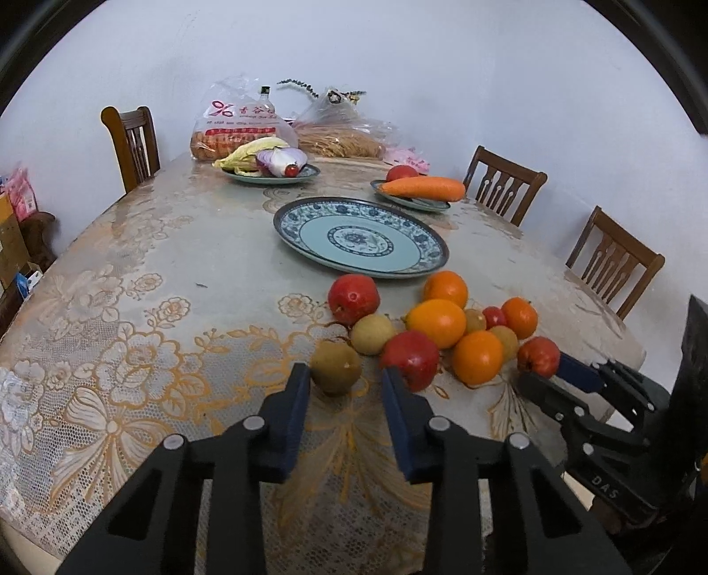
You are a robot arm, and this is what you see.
Pick the item nearer the photo's left edge: the red apple or the tomato located at 292,170?
A. the tomato B. the red apple
Answer: A.
True or false: from the camera, it is false that the red apple is left of the brown-green fruit located at 336,369?
A. true B. false
Answer: A.
Would the lens need a longer focus distance for the carrot than for the brown-green fruit located at 336,369?
A. yes B. no
Answer: A.
Imagine looking back at the camera from the far side of the scene. Would the tomato located at 292,170 be on your left or right compared to the carrot?
A. right B. left
Answer: A.
If someone viewed this photo upside down, would the carrot look lower than the brown-green fruit located at 336,369 to them?
A. no B. yes
Answer: B.
